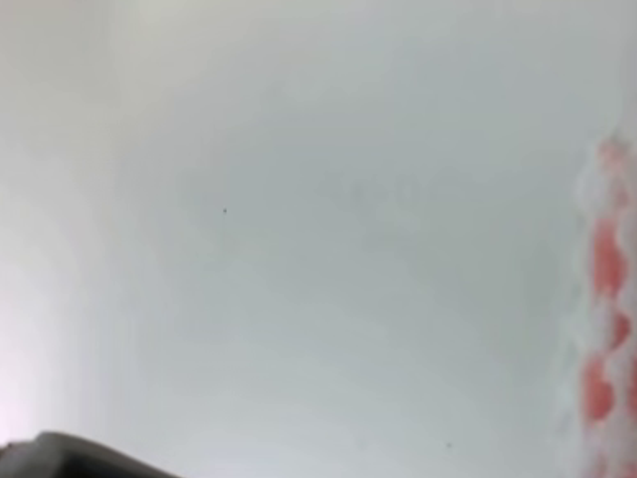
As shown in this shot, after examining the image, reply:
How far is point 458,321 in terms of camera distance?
0.159 metres

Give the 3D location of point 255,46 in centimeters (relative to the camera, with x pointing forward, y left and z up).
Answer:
(17.7, 1.1, 3.3)

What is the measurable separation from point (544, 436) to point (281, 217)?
0.192 ft

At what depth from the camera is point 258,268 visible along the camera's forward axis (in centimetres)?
17.8

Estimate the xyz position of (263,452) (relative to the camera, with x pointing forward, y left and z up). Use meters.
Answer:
(0.178, 0.010, -0.038)

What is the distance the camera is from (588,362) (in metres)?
0.137

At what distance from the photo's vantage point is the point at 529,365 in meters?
0.153

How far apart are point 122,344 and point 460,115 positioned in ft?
0.261

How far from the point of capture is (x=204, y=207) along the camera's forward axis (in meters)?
0.183

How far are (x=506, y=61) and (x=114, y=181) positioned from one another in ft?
0.259

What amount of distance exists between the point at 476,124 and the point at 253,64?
0.043 metres

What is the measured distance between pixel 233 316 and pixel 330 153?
3.5cm

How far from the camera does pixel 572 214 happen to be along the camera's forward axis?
5.89 inches

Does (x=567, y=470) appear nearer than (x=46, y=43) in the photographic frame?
Yes

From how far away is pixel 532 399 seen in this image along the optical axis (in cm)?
15.3

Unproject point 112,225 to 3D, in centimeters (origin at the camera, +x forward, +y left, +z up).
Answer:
(19.4, 3.9, 0.2)

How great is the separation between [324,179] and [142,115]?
0.040 m

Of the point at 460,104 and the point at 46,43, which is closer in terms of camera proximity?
the point at 460,104

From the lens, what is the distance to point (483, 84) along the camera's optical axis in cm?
15.7

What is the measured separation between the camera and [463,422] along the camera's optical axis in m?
0.159
